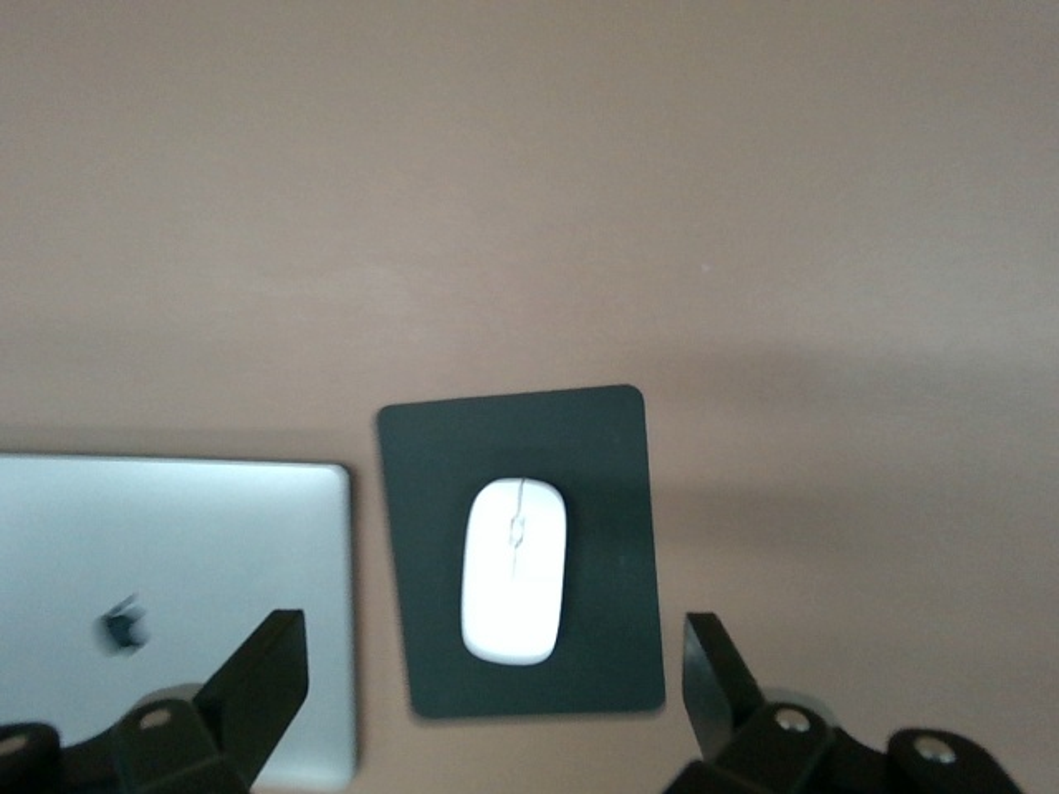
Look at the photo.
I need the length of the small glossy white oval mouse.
11 cm
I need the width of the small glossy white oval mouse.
6 cm
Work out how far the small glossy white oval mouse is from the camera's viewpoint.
37 cm
